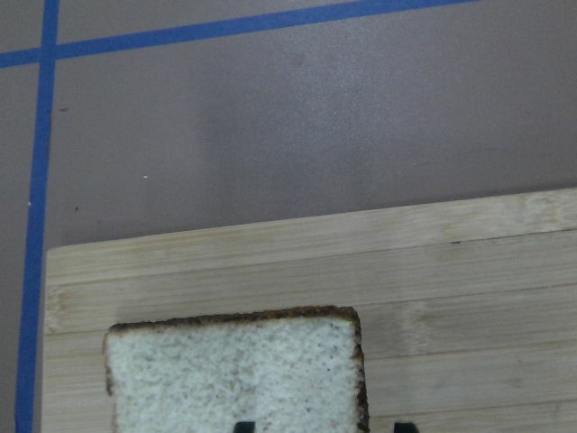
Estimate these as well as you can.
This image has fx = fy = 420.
Of the point at (410, 16) and the point at (215, 366), the lower depth value goes to the point at (215, 366).
The scene depth at the point at (427, 58) is 22.7 centimetres.
The scene depth at the point at (255, 235) is 19.9 centimetres.
distance from the point at (410, 16) to the point at (255, 235) is roughly 15.1 centimetres
Given the point at (530, 168) and the point at (103, 105), the farther one from the lens is the point at (103, 105).
The depth of the point at (261, 356) is 17.1 centimetres.
